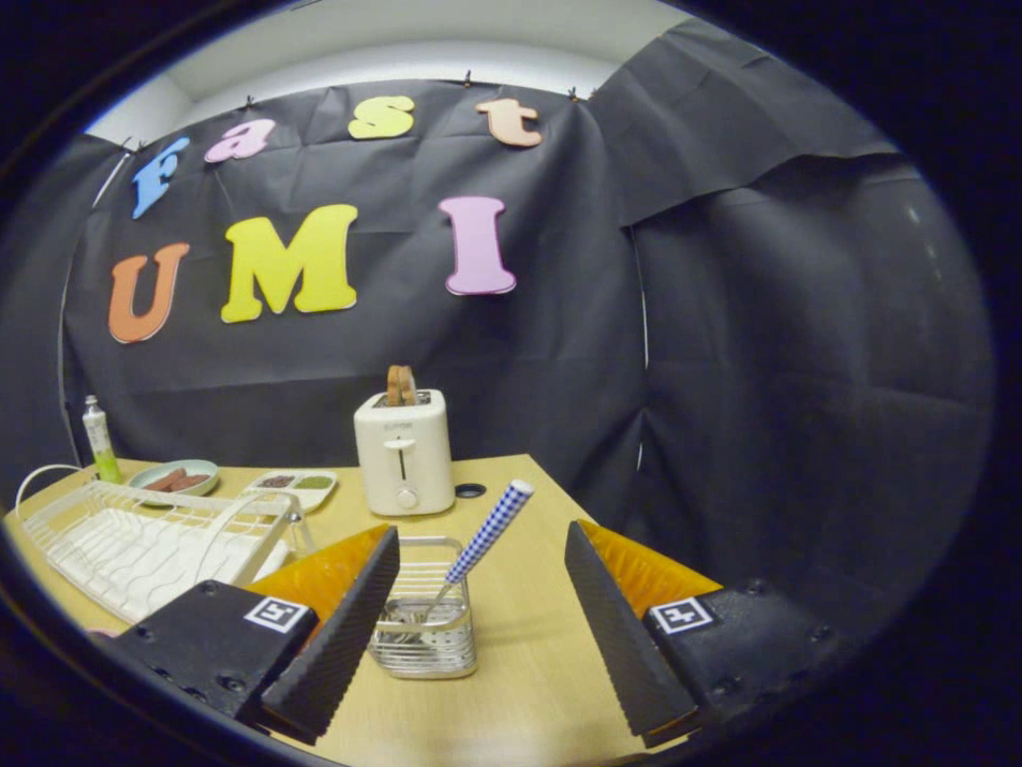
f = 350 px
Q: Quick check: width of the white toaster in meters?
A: 0.120 metres
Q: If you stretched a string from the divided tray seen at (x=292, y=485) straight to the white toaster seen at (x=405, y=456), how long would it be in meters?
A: 0.280 metres
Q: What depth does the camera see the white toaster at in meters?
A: 0.412 metres
